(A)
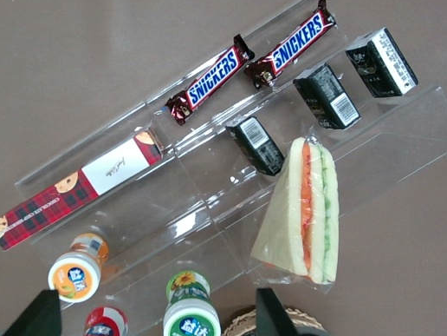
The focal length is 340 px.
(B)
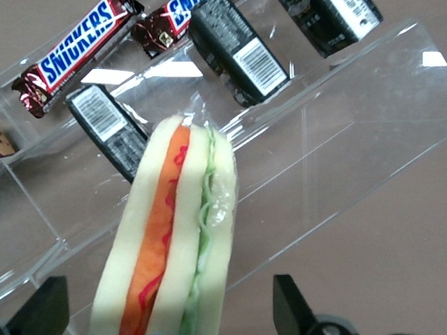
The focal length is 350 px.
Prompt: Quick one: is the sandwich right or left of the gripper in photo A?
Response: right

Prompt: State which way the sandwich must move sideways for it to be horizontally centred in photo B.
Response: right

